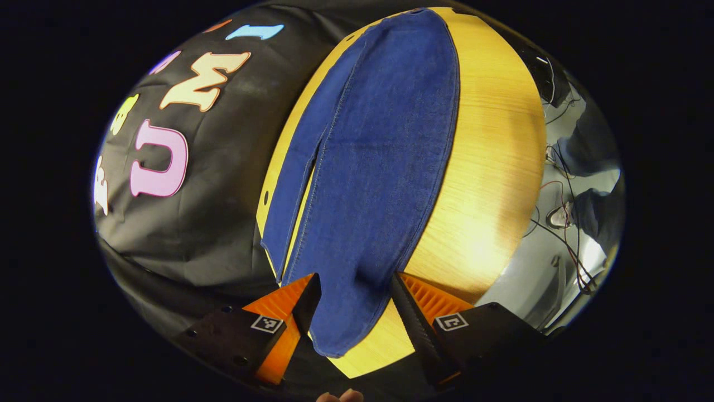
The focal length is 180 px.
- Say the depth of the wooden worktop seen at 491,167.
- 9 centimeters
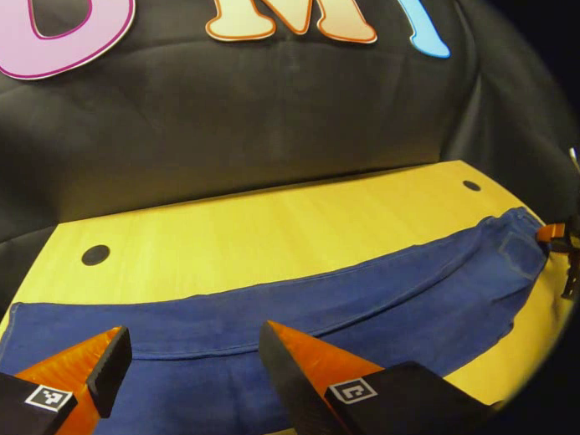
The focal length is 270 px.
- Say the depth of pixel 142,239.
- 39 centimeters
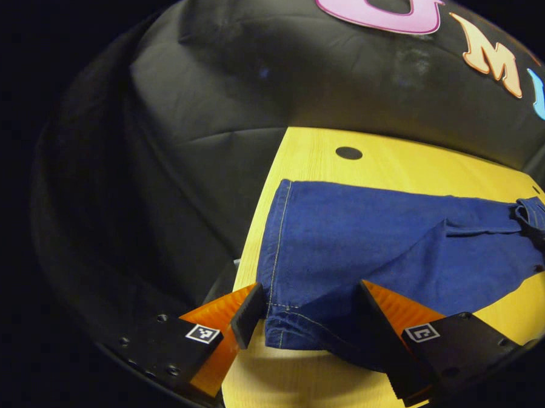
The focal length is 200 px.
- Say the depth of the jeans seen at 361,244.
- 18 centimeters
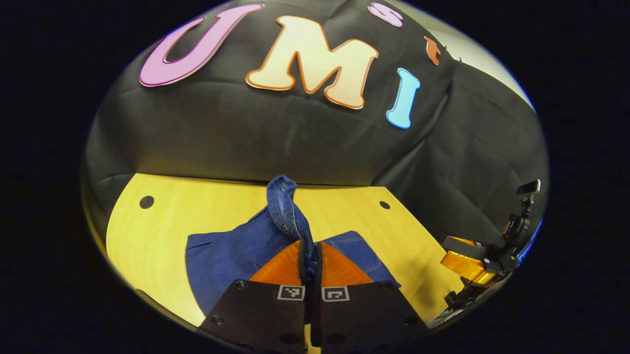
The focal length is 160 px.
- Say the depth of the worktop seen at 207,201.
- 35 centimeters
